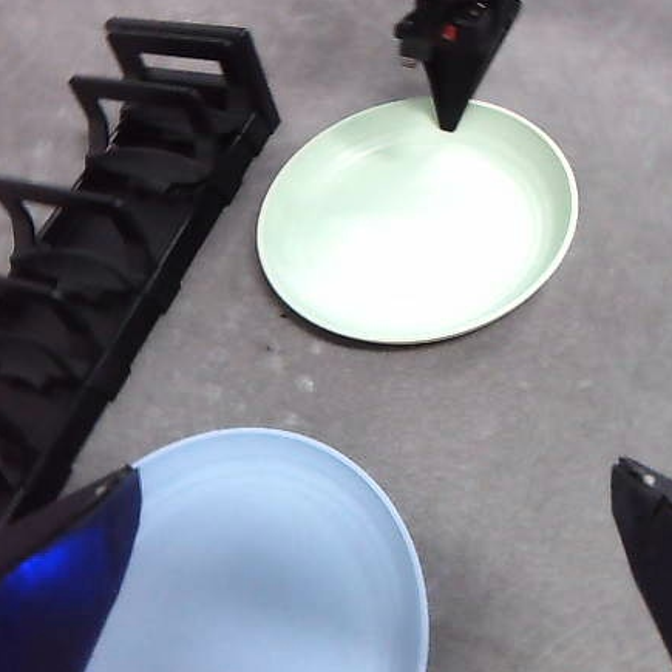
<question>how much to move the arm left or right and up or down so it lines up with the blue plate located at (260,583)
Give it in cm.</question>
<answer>5.9 left, then 16.3 down</answer>
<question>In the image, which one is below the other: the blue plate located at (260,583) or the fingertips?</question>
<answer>the blue plate located at (260,583)</answer>
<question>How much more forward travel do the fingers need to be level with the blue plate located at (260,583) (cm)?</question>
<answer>17.2</answer>
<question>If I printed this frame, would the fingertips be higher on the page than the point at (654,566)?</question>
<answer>yes</answer>
